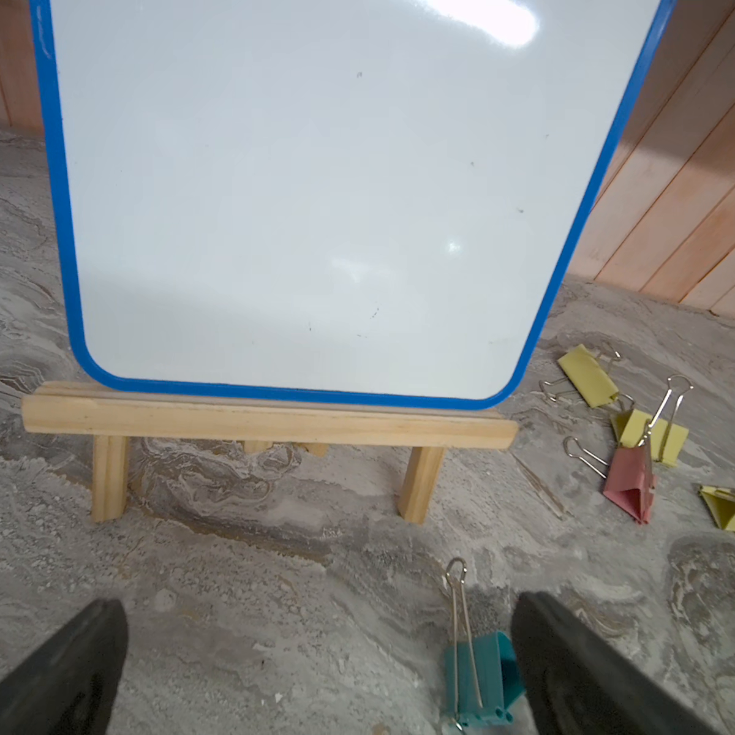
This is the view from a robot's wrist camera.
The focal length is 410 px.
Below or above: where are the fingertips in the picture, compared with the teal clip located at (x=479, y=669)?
Above
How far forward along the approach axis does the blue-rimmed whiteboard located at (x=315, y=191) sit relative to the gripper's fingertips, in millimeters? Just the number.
103
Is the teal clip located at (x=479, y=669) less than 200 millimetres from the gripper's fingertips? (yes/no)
Yes
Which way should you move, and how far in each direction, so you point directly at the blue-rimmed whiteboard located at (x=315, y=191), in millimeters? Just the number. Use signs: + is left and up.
2, 76
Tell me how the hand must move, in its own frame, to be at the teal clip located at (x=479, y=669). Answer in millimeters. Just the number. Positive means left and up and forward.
-72, -108, 48
